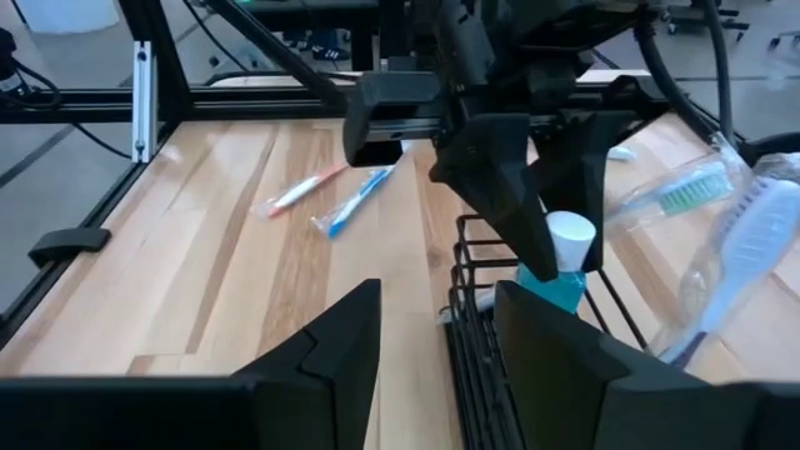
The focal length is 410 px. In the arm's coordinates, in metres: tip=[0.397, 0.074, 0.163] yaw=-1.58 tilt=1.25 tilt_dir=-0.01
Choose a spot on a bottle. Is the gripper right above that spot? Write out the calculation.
Bottle: at (573, 231)
Spot straight below the gripper: below the picture
Error right in the picture ≈ 0.067 m
Error up in the picture ≈ 0.067 m
Picture right, in the arm's axes = (cos(yaw), sin(yaw)) = (cos(-1.58), sin(-1.58)) = (-0.009, -1.000)
Picture up, in the arm's axes = (-sin(yaw), cos(yaw)) = (1.000, -0.009)
Move = error right × picture right + error up × picture up = 0.067 × (-0.009, -1.000) + 0.067 × (1.000, -0.009) = (0.066, -0.068) m
New position = tip + move = (0.397, 0.074) + (0.066, -0.068) = (0.463, 0.006) m
Distance to move = √(0.066² + (-0.068)²) = 0.095 m
Lined up (within 0.02 m)? 0.095 ≥ 0.02, so no
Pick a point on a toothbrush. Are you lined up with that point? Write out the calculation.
Toothbrush: at (323, 175)
Spot straight below the gripper: below the picture
Error right in the picture ≈ -0.099 m
Error up in the picture ≈ 0.319 m
Picture right, in the arm's axes = (cos(yaw), sin(yaw)) = (cos(-1.58), sin(-1.58)) = (-0.009, -1.000)
Picture up, in the arm's axes = (-sin(yaw), cos(yaw)) = (1.000, -0.009)
Move = error right × picture right + error up × picture up = -0.099 × (-0.009, -1.000) + 0.319 × (1.000, -0.009) = (0.320, 0.096) m
New position = tip + move = (0.397, 0.074) + (0.320, 0.096) = (0.717, 0.170) m
Distance to move = √(0.320² + 0.096²) = 0.334 m
Lined up (within 0.02 m)? 0.334 ≥ 0.02, so no
